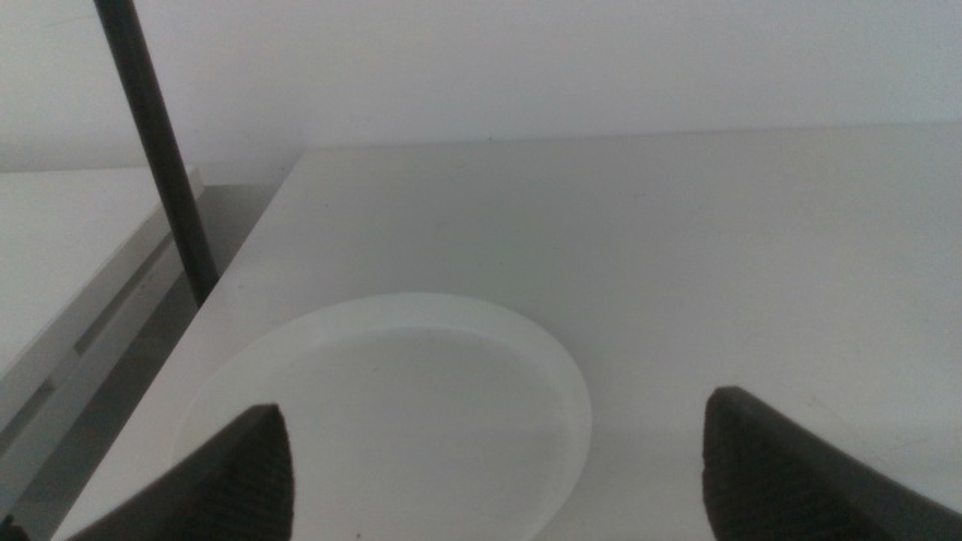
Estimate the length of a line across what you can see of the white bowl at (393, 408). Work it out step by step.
True size ≈ 19.2 cm
Edge pixels: (190, 417), (591, 417)
Apparent size = 591 − 190 = 401 px
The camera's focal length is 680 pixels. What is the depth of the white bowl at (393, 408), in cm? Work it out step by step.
Distance from the camera = focal length × true size / apparent size = 680 × 19.2 / 401 = 32.6 cm
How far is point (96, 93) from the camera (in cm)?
62.1
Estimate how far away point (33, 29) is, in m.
0.590
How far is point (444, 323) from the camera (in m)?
0.392
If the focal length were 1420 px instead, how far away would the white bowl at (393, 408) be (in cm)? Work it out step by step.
Distance from the camera = focal length × true size / apparent size = 1420 × 19.2 / 401 = 68.0 cm
